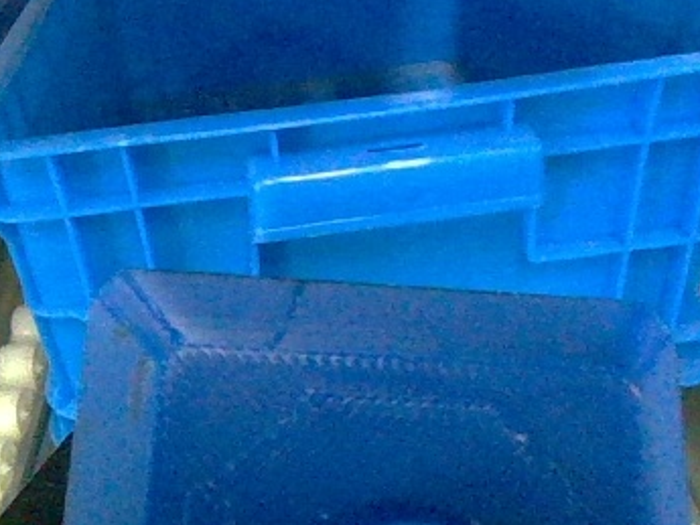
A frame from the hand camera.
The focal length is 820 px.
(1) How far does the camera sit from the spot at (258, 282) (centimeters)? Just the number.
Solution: 6.7
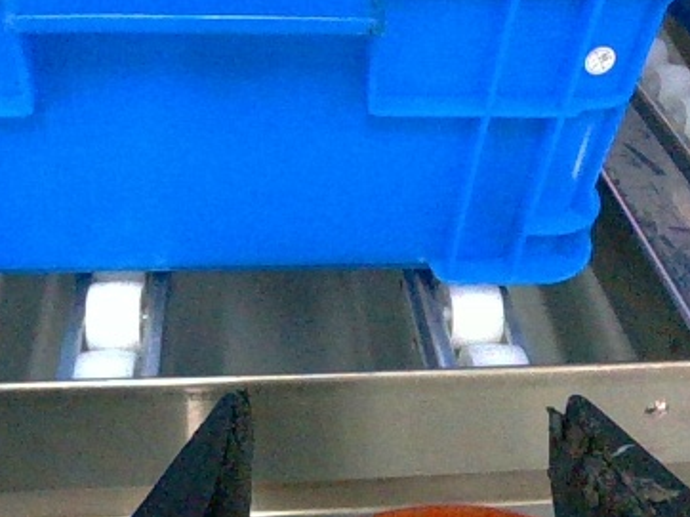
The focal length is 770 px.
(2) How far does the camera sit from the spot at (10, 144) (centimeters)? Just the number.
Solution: 24.4
